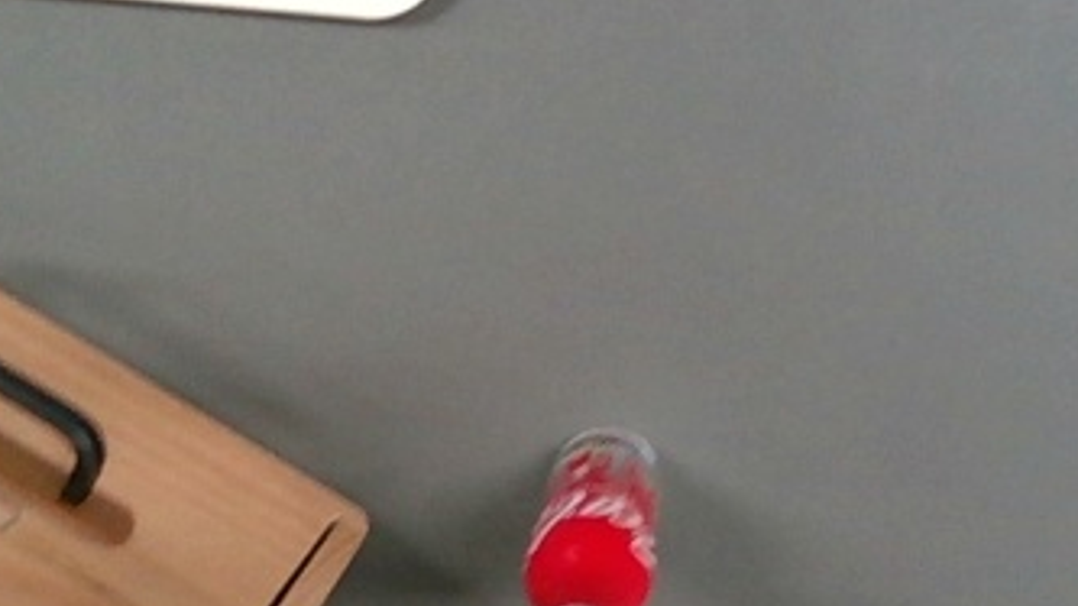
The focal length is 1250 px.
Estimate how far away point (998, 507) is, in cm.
60.4
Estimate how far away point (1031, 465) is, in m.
0.596
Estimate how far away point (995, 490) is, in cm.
60.1
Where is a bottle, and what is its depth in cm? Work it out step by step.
Location: (594, 539)
Edge pixels: (526, 567), (655, 567)
Apparent span = 655 − 526 = 129 px
Actual span ≈ 5.2 cm
Distance = focal length × actual span ÷ apparent span = 1250 × 5.2 ÷ 129 = 50.4 cm
